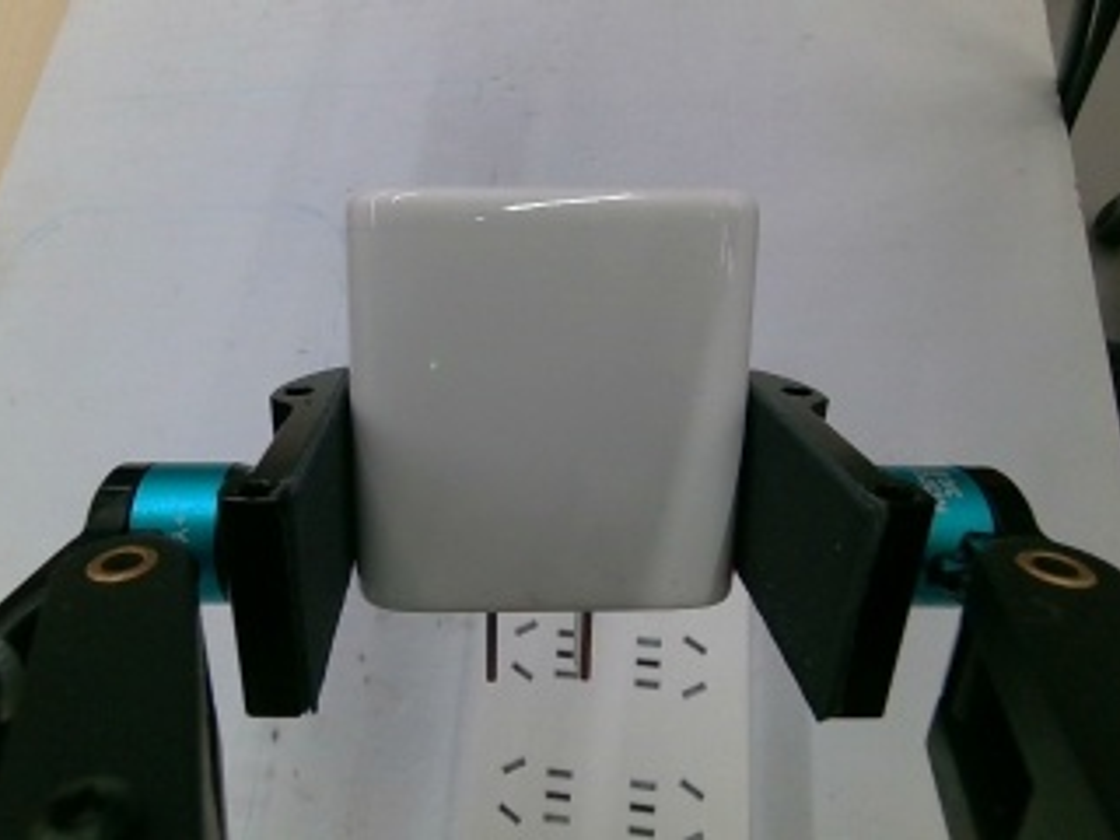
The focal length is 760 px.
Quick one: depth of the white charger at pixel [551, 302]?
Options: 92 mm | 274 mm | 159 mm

92 mm

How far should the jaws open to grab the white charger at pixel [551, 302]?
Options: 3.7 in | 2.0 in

2.0 in

